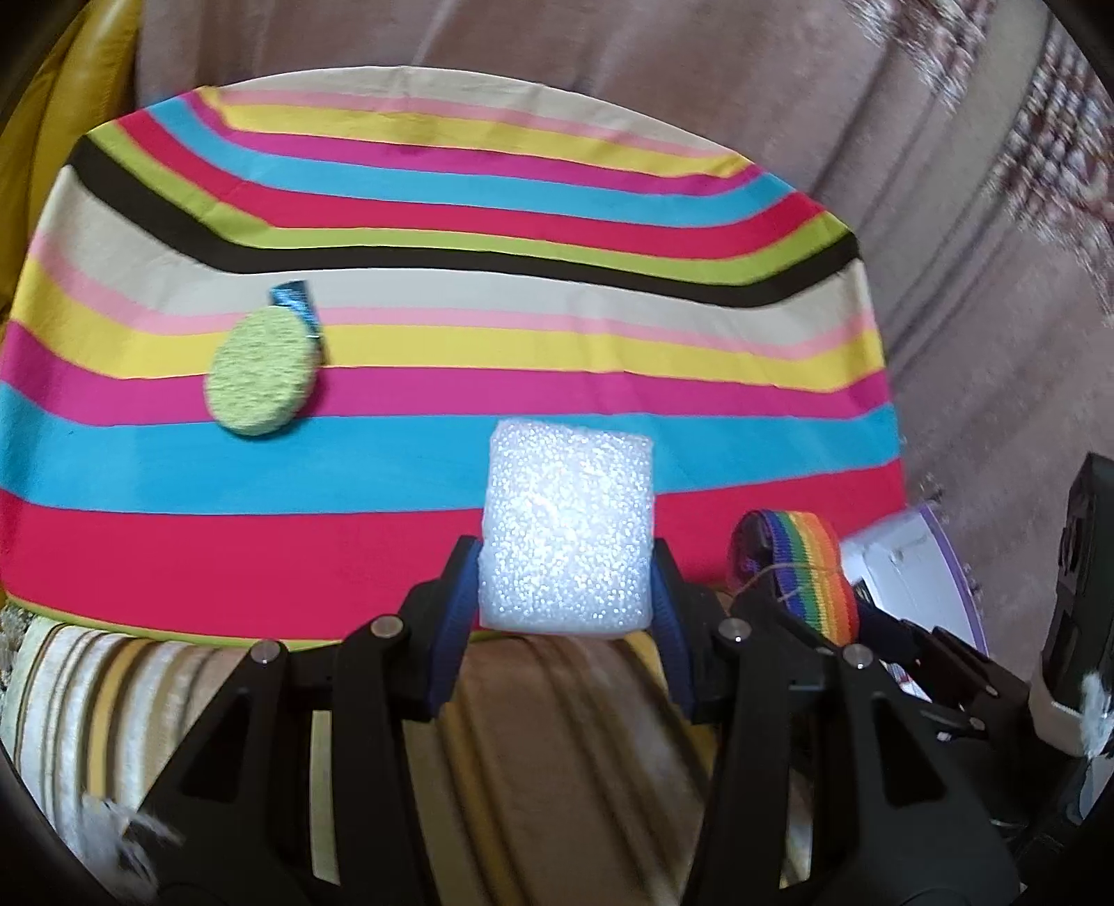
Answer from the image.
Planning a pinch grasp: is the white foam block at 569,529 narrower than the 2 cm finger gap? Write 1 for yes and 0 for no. 0
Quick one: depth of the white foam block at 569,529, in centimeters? 10.9 cm from the camera.
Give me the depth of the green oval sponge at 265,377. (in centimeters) Approximately 20.0 cm.
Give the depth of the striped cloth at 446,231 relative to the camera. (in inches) The camera is 15.9 in from the striped cloth at 446,231.
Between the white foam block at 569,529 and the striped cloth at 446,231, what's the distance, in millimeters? Just about 399 mm.
